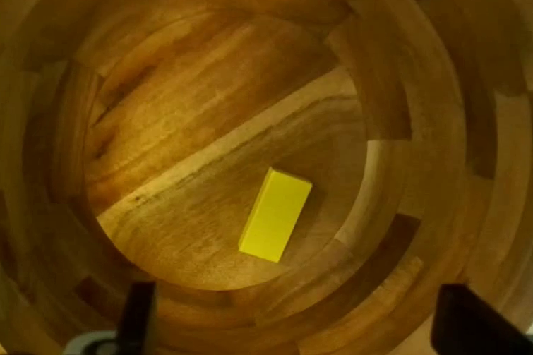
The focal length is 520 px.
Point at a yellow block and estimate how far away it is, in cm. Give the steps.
Position in the image: (285, 190)
Edge pixels: (258, 256), (291, 175)
Span in pixels = sqrt((291 - 258)^2 + (256 - 175)^2) = 87 px
Physical span: about 5.9 cm
Distance = focal length * physical span / span in pixels = 520 * 5.9 / 87 = 35.3 cm
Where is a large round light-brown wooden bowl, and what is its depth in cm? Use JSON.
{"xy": [109, 106], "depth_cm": 32.3}
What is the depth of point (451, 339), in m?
0.150
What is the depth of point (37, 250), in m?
0.303
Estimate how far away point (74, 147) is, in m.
0.325
